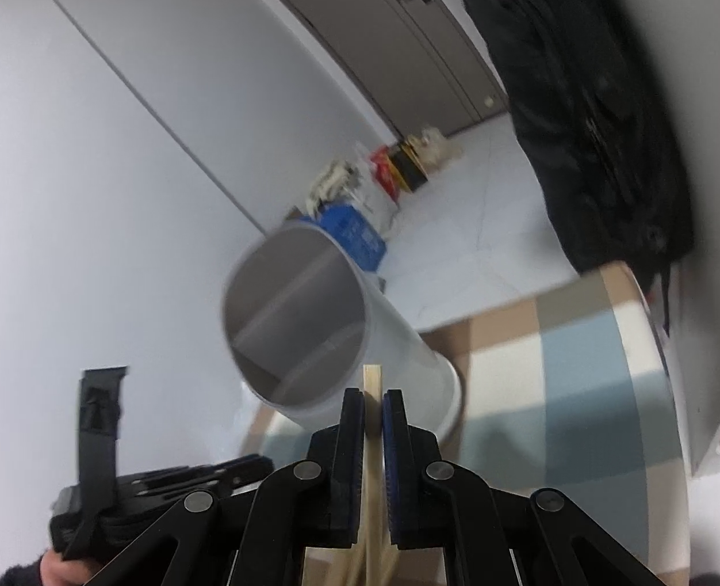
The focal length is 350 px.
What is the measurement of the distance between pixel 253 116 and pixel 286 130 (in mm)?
213

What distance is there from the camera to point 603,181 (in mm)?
256

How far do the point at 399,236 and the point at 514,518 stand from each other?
63.28 inches

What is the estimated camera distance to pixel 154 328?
3.328 ft

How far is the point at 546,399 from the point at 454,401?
72mm

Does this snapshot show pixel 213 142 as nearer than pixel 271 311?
No

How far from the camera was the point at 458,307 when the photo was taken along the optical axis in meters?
1.031

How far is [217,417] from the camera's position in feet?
3.586

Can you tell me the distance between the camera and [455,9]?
1.621 metres

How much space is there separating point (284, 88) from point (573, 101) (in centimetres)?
199.9

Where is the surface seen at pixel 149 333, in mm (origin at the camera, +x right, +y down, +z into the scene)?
(-682, 122, 999)

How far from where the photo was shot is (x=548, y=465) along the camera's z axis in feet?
0.589

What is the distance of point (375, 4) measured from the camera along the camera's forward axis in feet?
5.756

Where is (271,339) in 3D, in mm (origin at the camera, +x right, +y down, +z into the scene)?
(-66, 34, 254)

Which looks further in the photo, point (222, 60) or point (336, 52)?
point (336, 52)

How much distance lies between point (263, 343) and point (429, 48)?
2377 millimetres

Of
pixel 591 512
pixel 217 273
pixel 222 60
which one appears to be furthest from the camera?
pixel 222 60

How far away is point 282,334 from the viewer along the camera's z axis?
0.836ft

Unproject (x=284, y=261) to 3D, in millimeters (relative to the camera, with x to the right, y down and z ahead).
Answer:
(-59, -25, 272)

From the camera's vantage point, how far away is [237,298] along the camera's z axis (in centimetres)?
26.9

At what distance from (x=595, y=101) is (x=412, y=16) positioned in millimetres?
2240

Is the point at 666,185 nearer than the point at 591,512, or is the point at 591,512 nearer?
the point at 591,512

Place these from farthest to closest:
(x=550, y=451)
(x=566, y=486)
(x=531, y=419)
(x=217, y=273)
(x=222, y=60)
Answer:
(x=222, y=60) → (x=217, y=273) → (x=531, y=419) → (x=550, y=451) → (x=566, y=486)
